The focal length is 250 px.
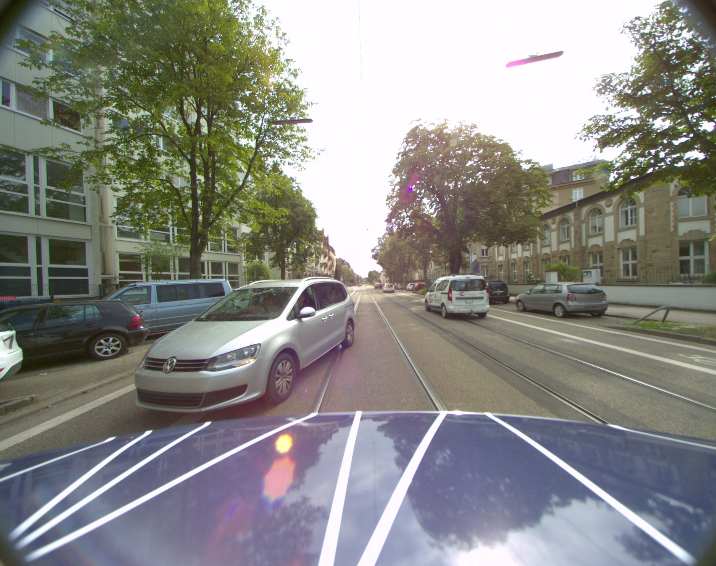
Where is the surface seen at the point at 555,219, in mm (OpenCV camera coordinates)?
(19129, -6446, 24543)

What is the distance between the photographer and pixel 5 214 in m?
10.8

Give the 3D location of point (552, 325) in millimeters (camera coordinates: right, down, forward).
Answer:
(7083, 1444, 9202)

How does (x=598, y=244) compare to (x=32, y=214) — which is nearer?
(x=32, y=214)

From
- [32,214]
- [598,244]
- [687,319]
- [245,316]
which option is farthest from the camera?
[598,244]

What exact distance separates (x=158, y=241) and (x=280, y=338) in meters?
17.3

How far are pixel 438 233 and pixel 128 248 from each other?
25175 millimetres

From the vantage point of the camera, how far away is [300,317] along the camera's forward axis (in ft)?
15.2

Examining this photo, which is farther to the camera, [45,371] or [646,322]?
[646,322]

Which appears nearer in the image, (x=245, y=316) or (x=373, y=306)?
(x=245, y=316)

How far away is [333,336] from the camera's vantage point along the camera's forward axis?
490 cm

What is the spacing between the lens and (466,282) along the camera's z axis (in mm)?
8842

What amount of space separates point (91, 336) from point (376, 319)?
9.10m

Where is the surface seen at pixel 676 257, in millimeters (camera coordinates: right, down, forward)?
(19836, -1783, 15728)

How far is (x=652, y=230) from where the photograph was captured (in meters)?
16.3

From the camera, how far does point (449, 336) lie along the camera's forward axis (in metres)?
7.65

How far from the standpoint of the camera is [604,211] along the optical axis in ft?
64.3

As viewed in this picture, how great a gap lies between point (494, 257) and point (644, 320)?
28.9 metres

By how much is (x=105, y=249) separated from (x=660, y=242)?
36.2 m

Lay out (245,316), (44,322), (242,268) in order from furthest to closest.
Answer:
(242,268)
(44,322)
(245,316)

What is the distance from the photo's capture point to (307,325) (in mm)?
3907

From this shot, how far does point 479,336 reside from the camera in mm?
7549

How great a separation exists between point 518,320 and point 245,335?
10839 mm
